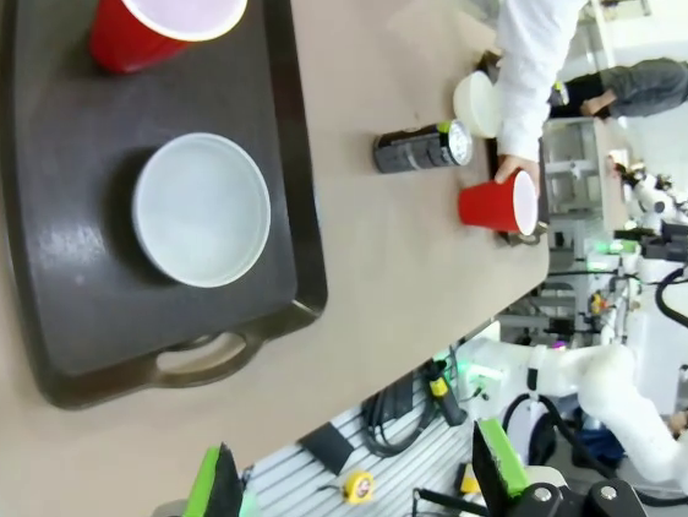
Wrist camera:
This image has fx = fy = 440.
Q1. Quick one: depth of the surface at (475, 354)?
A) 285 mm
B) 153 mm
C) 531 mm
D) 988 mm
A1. D

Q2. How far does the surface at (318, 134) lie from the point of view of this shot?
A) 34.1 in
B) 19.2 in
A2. B

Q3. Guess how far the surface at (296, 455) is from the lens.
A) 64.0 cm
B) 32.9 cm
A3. A

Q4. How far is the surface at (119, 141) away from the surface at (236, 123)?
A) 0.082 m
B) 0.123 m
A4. B

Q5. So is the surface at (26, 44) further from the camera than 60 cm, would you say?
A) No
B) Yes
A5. A

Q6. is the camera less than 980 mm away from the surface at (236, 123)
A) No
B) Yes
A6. B

